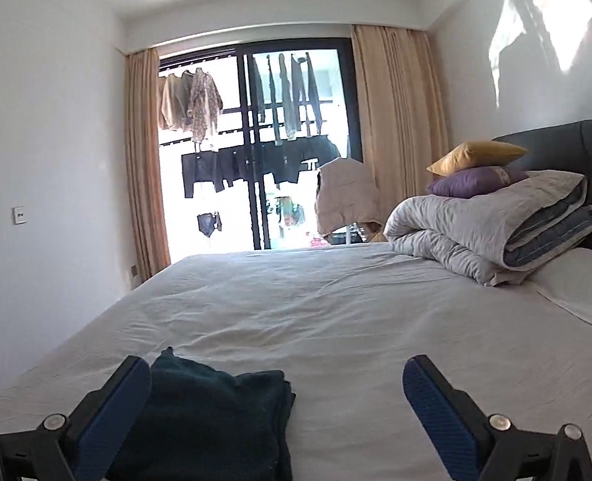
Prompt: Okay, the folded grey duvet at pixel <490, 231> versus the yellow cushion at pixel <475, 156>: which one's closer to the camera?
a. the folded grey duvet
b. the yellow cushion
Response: a. the folded grey duvet

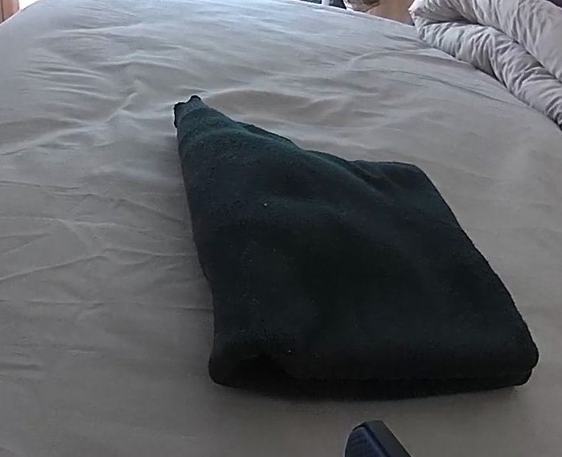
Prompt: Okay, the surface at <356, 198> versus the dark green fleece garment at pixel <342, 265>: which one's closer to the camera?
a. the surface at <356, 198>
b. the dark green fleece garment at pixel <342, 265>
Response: b. the dark green fleece garment at pixel <342, 265>

